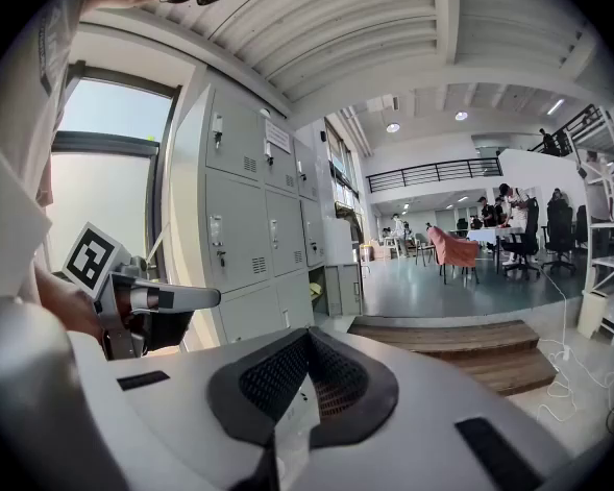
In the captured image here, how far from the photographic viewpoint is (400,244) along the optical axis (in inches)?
176.96

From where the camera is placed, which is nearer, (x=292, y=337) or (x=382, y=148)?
(x=292, y=337)

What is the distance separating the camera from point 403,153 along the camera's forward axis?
17.198ft

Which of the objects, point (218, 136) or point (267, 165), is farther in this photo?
point (267, 165)

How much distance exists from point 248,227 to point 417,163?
23.053ft

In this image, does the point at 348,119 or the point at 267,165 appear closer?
the point at 267,165

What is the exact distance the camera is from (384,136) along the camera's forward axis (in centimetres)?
523.3

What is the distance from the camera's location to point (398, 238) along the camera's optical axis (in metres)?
4.49

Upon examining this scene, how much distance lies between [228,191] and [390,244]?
531.2cm

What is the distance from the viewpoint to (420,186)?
192.70 inches

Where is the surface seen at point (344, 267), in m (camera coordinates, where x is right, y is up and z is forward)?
(0.276, -0.161, 1.130)

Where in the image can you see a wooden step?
[465,343]

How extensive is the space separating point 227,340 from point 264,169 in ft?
2.49

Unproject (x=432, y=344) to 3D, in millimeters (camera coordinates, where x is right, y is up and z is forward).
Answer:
(1015, -802, 936)

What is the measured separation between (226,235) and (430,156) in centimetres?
734.6

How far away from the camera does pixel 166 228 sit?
610mm

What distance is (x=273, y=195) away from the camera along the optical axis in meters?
0.77

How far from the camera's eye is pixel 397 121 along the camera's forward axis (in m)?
4.41
